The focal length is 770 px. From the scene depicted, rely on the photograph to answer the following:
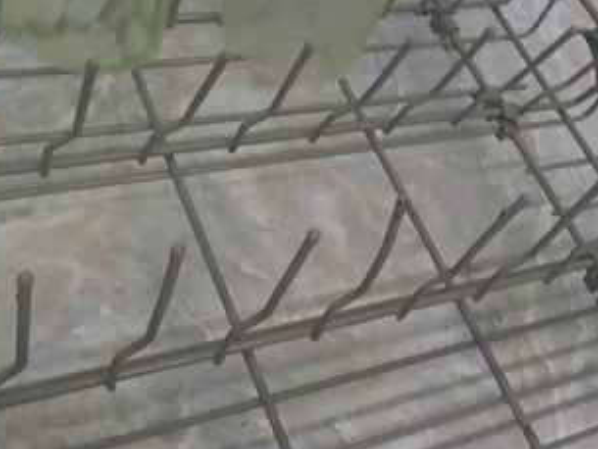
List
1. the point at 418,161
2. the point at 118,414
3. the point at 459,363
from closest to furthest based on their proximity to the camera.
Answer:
the point at 118,414 < the point at 459,363 < the point at 418,161

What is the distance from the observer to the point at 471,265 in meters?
0.420

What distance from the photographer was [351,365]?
359mm

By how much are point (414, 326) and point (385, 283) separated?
0.027 meters

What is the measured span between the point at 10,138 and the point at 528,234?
0.936 feet

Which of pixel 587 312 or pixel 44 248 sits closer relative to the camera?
pixel 44 248

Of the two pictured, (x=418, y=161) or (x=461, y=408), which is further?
(x=418, y=161)

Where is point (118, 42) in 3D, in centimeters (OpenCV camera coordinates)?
(-8.1, -8.1, 35.3)

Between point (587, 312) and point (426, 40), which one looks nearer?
point (587, 312)

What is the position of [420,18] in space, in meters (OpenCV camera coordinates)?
(0.078, -0.131, 0.513)

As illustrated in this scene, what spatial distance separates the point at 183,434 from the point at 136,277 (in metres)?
0.079

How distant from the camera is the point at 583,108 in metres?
0.535

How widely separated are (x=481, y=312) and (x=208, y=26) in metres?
0.226

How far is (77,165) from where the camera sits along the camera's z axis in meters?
0.377

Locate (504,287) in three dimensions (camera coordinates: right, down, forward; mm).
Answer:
(109, 33, 406)

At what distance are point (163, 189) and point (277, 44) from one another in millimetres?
91

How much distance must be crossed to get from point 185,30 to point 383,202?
15.1cm

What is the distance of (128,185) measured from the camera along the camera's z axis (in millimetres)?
384

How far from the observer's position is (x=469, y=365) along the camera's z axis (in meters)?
0.380

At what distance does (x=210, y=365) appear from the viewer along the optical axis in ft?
1.111

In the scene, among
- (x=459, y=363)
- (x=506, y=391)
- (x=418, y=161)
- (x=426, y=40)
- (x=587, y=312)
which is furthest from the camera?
(x=426, y=40)

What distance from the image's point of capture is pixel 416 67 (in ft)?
1.637

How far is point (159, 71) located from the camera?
429mm
